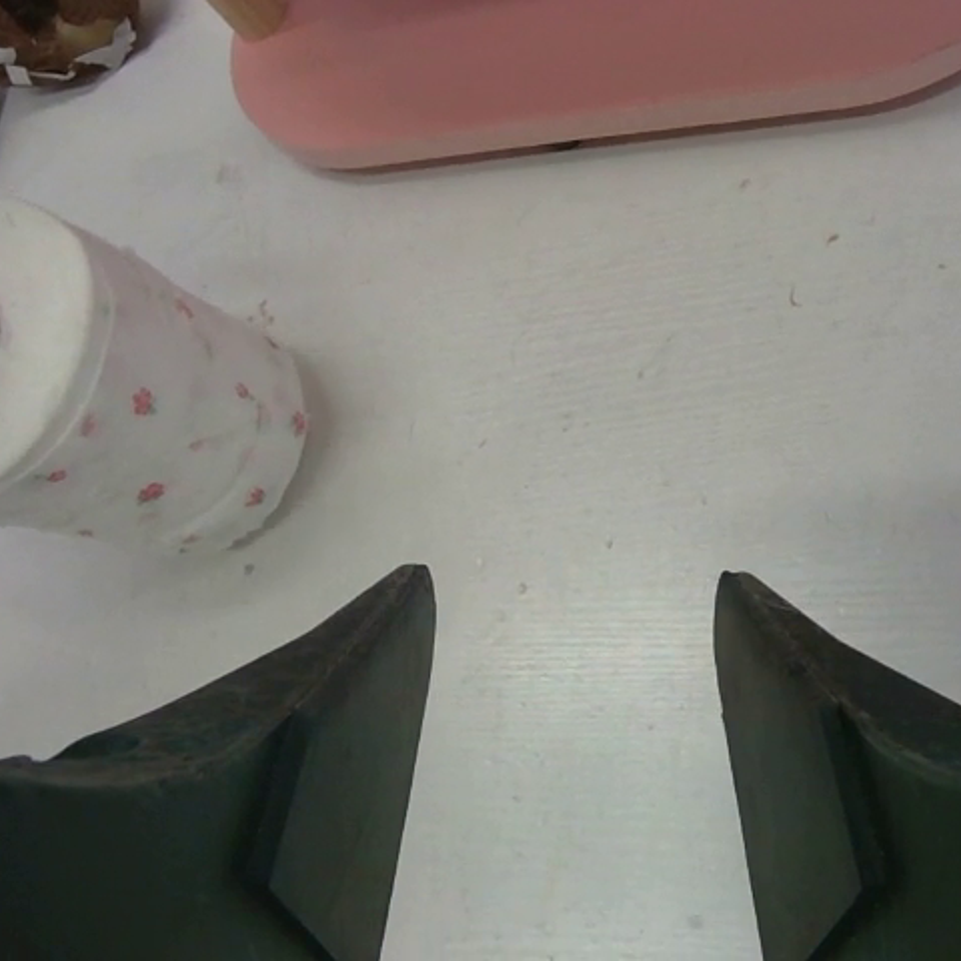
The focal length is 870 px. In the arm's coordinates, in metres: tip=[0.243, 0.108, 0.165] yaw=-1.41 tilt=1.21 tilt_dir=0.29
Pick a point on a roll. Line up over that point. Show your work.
Roll: pixel (119, 439)
Spot straight below the gripper: (739, 674)
Error right in the image ≈ -0.189 m
Error up in the image ≈ 0.076 m
Image right, in the arm's axes = (cos(yaw), sin(yaw)) = (cos(-1.41), sin(-1.41)) = (0.160, -0.987)
Image up, in the arm's axes = (-sin(yaw), cos(yaw)) = (0.987, 0.160)
Move = error right × image right + error up × image up = -0.189 × (0.160, -0.987) + 0.076 × (0.987, 0.160) = (0.045, 0.199) m
Target = tip + move = (0.243, 0.108) + (0.045, 0.199) = (0.288, 0.307) m
Length of the move = √(0.045² + 0.199²) = 0.204 m
Lined up before moving (within 0.02 m)? 0.204 ≥ 0.02, so no
